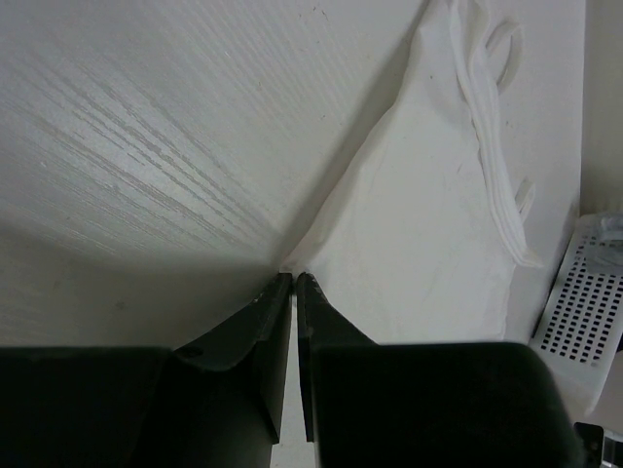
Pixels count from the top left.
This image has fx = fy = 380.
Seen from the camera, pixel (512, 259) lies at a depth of 40.0 centimetres.
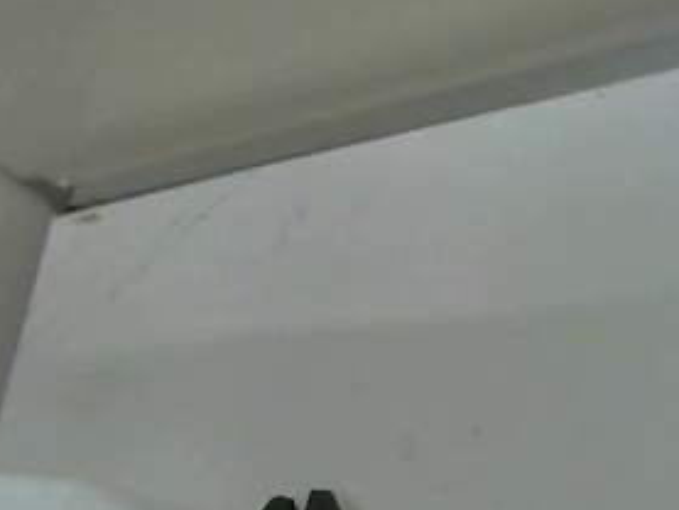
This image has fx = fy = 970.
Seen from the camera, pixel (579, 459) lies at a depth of 46.5 centimetres.
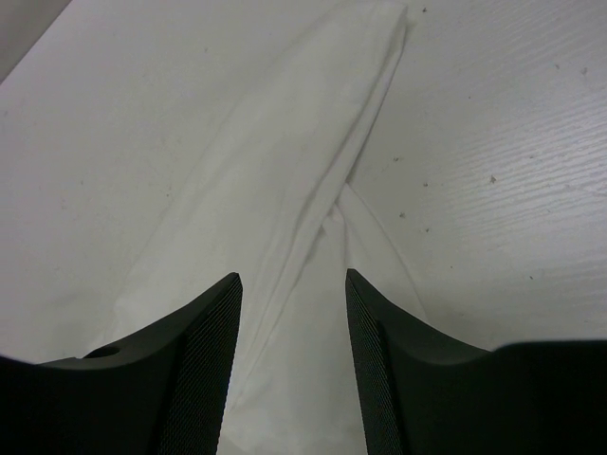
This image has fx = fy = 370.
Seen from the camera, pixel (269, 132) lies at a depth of 24.1 centimetres.
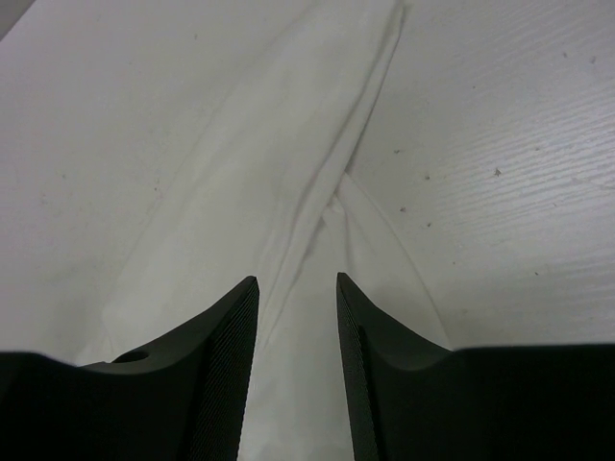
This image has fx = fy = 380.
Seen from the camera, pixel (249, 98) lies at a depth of 24.1 centimetres.
